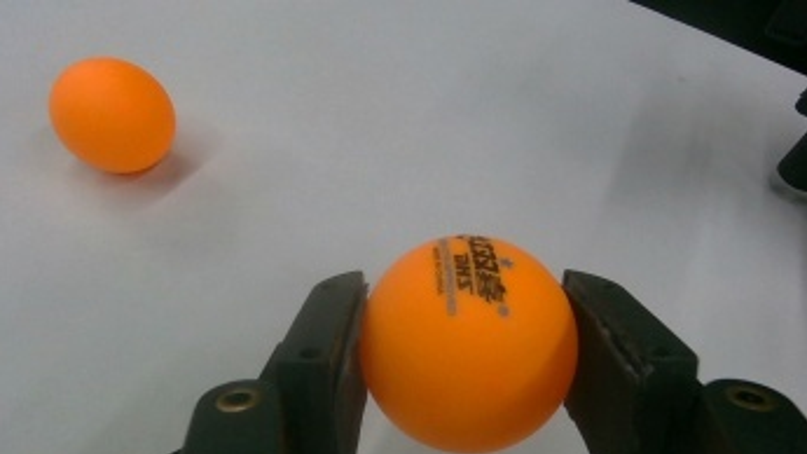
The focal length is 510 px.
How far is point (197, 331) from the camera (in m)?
0.165
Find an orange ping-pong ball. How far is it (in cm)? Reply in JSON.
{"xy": [471, 335], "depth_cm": 6.7}
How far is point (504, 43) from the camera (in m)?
0.312
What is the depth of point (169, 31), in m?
0.256
